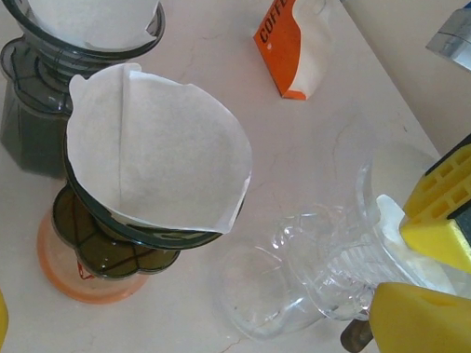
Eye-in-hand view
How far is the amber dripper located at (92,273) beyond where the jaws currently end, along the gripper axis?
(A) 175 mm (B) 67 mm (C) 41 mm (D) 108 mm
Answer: (D) 108 mm
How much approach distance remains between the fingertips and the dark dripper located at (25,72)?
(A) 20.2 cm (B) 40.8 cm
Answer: (A) 20.2 cm
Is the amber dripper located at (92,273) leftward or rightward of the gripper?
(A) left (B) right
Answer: (A) left
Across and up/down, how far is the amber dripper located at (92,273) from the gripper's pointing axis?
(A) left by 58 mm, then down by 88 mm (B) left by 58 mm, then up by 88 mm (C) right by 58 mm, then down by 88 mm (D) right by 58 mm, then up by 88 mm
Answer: (A) left by 58 mm, then down by 88 mm
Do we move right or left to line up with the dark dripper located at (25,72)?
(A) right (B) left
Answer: (B) left
